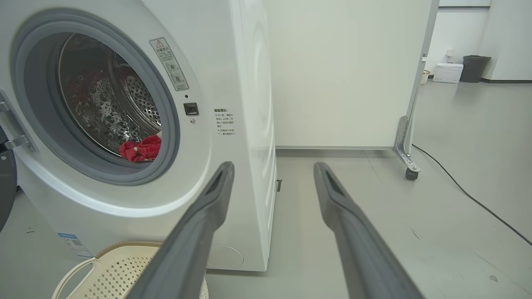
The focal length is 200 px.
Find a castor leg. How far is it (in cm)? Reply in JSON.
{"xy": [410, 166], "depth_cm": 88.5}
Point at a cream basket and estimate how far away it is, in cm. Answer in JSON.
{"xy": [116, 265], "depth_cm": 50.0}
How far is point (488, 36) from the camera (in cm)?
222.0
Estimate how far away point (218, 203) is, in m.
0.088
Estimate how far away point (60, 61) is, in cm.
40.7
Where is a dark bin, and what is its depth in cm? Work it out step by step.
Position in the image: (473, 68)
Opposite edges: (473, 82), (477, 55)
Size in the image = sqrt((477 - 473)^2 + (82 - 55)^2) = 27 px
Real size ≈ 30.4 cm
Depth = focal length * real size / size in the image = 200 * 30.4 / 27 = 225.2 cm
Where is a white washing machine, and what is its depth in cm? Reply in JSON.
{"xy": [249, 104], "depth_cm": 35.2}
